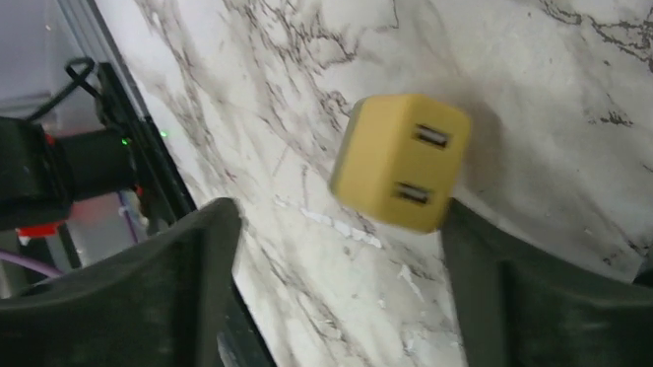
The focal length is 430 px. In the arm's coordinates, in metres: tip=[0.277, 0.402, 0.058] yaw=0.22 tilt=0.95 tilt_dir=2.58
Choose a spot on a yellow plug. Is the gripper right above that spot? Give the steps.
Yellow plug: pixel (401, 164)
Spot straight below the gripper: (414, 177)
Error right in the image ≈ 0.028 m, after correcting for the viewing angle (in raw pixels, the point is left of the landing spot)
Error up in the image ≈ 0.021 m
Image right, in the arm's axes = (cos(yaw), sin(yaw)) = (cos(0.22), sin(0.22)) = (0.976, 0.218)
Image up, in the arm's axes = (-sin(yaw), cos(yaw)) = (-0.218, 0.976)
Move = error right × image right + error up × image up = 0.028 × (0.976, 0.218) + 0.021 × (-0.218, 0.976) = (0.023, 0.027) m
Target = tip + move = (0.277, 0.402) + (0.023, 0.027) = (0.300, 0.429) m
Distance to move = √(0.023² + 0.027²) = 0.035 m
Lined up (within 0.02 m)? 0.035 ≥ 0.02, so no
